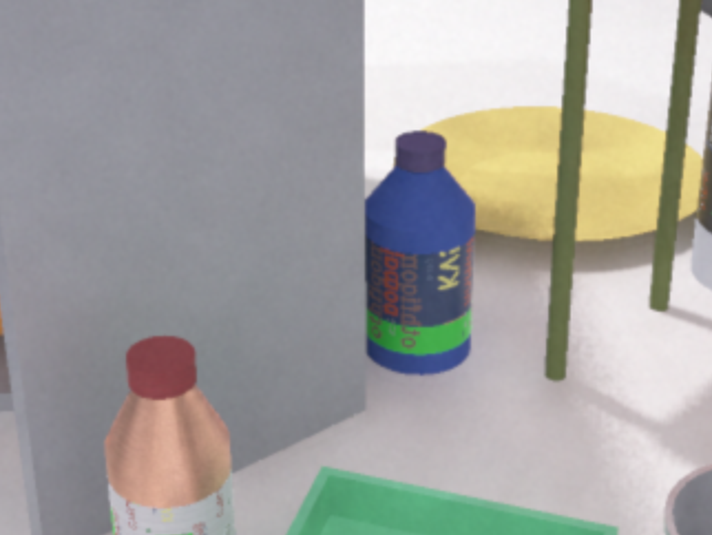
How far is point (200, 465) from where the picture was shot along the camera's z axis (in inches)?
23.00

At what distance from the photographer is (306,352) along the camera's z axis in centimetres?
74.5

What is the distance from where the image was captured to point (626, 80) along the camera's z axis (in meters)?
1.241

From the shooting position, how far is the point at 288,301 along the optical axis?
721 mm

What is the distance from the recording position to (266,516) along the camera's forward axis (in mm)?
719

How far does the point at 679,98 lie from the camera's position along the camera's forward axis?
2.699 feet

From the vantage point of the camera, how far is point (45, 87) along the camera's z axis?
574 mm
